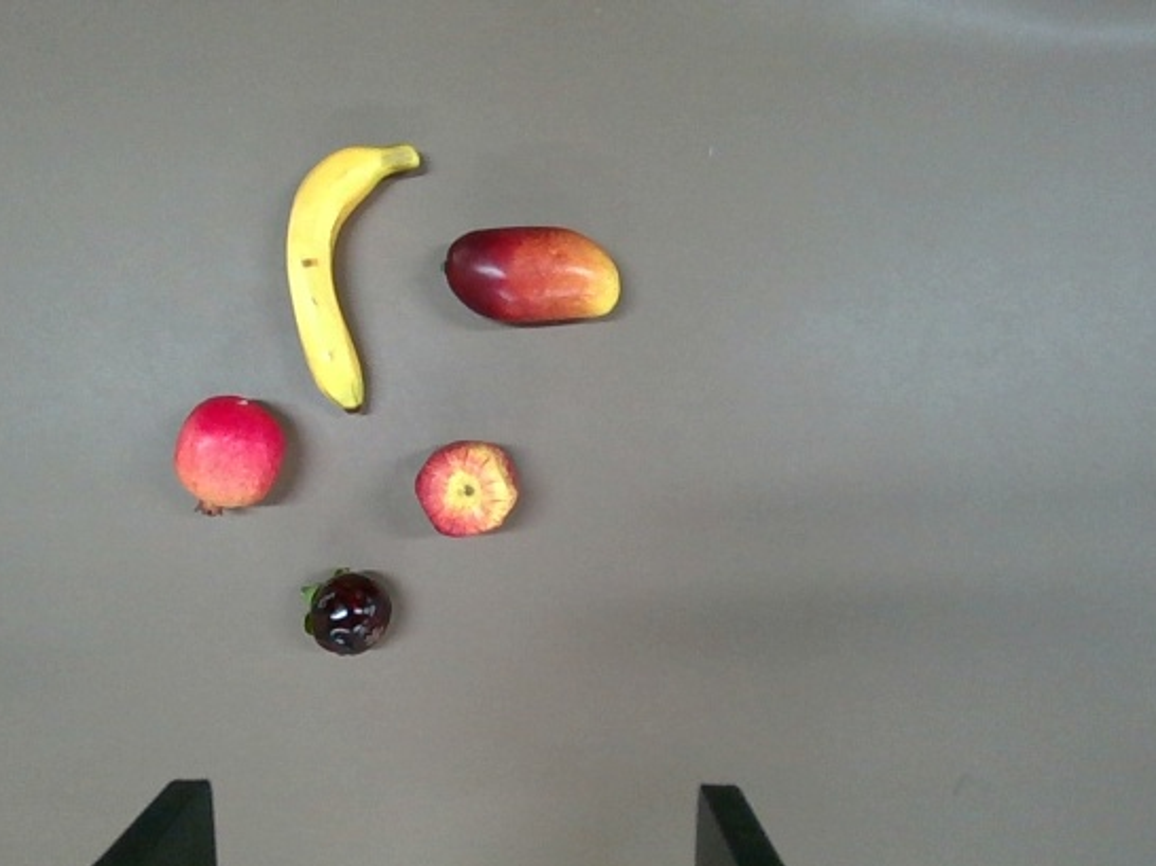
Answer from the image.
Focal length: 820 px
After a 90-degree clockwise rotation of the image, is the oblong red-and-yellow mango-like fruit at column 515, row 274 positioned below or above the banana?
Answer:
below
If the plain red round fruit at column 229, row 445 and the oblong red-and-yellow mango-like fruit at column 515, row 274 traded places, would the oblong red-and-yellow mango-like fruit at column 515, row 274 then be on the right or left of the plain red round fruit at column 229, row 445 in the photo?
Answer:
left
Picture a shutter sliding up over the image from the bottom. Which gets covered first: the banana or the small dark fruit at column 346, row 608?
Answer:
the small dark fruit
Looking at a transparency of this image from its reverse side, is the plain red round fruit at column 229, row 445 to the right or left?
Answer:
right
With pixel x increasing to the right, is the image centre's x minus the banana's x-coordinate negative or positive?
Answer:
positive
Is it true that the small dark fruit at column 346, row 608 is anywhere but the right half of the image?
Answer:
yes
